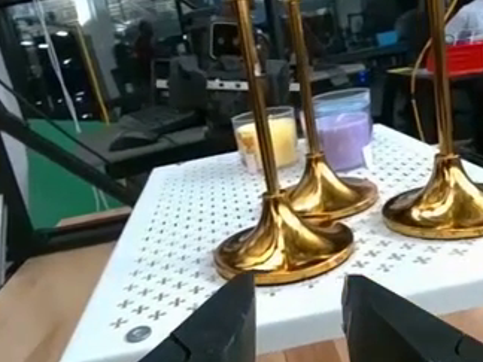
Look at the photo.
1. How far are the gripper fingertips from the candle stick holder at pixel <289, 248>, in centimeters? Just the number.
10.8
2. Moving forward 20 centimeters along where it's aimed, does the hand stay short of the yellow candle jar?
yes
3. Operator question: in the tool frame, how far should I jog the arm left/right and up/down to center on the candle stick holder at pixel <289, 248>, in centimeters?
0.3 right / 3.6 down
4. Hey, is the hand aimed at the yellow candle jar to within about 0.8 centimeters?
no
